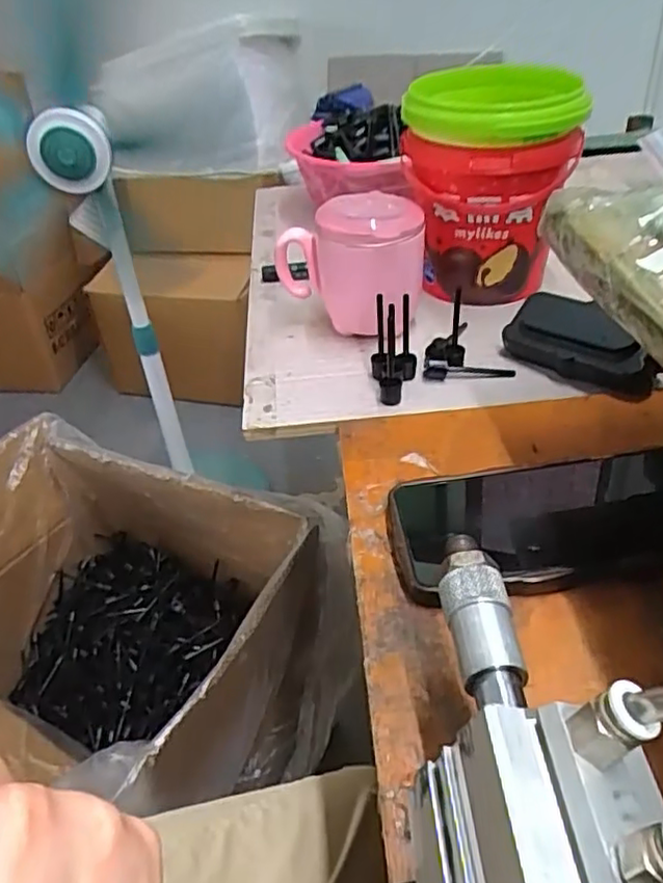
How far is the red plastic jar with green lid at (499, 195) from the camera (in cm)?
53.4
